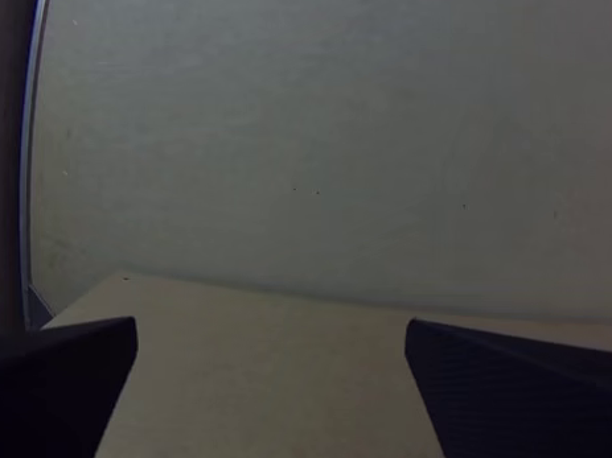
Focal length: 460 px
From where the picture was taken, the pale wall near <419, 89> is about 542 millimeters away.
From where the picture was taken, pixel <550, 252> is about 576 millimeters away.
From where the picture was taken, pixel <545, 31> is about 520 millimeters away.
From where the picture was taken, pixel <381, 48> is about 533 millimeters away.
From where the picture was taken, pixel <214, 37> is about 531 millimeters away.
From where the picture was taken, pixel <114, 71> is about 538 millimeters away.
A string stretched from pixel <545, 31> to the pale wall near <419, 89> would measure 210 millimeters.
